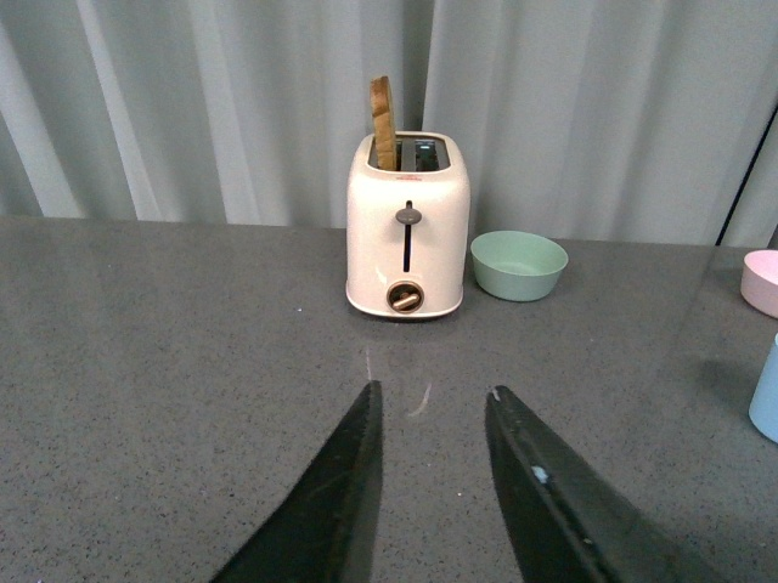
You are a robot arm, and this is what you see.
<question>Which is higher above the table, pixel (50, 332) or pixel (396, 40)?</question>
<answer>pixel (396, 40)</answer>
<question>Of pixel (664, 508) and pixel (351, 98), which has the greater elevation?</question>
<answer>pixel (351, 98)</answer>
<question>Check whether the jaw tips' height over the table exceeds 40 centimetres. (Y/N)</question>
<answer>N</answer>
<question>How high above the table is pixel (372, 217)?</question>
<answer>13.3 centimetres</answer>
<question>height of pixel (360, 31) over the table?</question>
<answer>28.3 centimetres</answer>
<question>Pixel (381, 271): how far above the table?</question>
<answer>7.4 centimetres</answer>
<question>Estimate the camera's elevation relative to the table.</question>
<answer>31.3 centimetres</answer>
